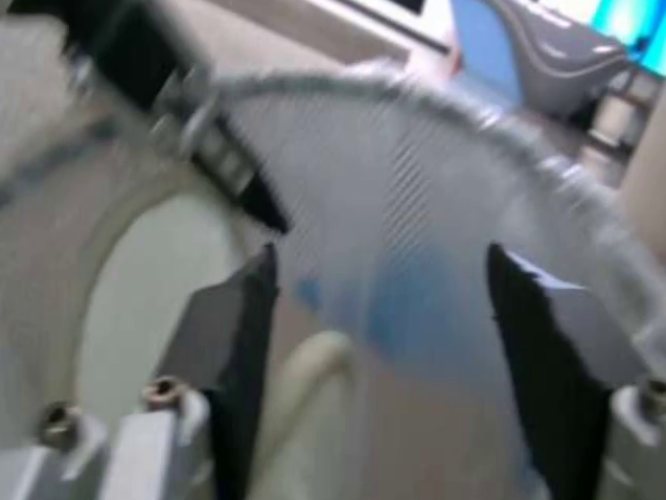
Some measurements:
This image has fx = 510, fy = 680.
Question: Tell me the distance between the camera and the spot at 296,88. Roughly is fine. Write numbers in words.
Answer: Twenty-six centimetres.

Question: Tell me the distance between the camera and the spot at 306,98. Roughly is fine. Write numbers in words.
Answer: Twenty-six centimetres.

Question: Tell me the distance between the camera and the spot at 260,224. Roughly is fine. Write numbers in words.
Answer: Twenty-seven centimetres.

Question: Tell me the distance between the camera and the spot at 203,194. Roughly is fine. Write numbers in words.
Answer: Twenty-six centimetres.

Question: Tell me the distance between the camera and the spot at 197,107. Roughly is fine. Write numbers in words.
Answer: Twenty-five centimetres.

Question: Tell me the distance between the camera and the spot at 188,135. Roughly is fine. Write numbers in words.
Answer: Twenty-five centimetres.

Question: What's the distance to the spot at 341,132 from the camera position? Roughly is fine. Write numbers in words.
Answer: Twenty-six centimetres.

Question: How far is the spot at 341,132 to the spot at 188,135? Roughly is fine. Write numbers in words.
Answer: Seven centimetres.

